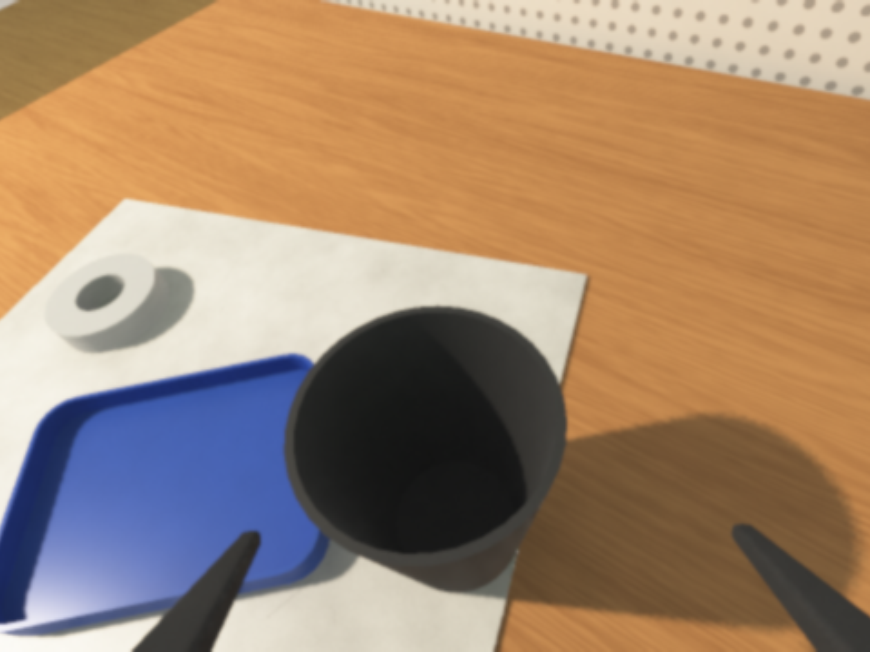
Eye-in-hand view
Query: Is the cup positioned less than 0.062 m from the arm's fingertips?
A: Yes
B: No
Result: B
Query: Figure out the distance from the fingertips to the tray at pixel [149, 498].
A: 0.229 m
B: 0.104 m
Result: A
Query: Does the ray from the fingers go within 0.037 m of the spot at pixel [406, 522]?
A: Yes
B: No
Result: B
